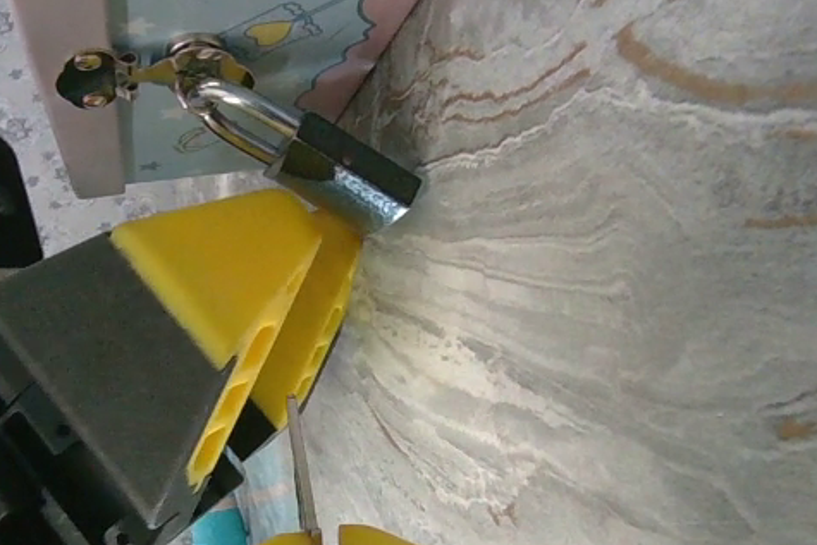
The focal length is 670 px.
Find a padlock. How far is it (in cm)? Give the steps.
Position in the image: (317, 159)
Edges: (189, 82), (405, 214)
Apparent span = √((405 − 189)² + (214 − 82)²) = 253 px
Actual span ≈ 5.1 cm
Distance from the camera = focal length × actual span ÷ apparent span = 670 × 5.1 ÷ 253 = 13.5 cm
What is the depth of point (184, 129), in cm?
16.6
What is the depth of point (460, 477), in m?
0.150
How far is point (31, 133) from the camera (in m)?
0.702
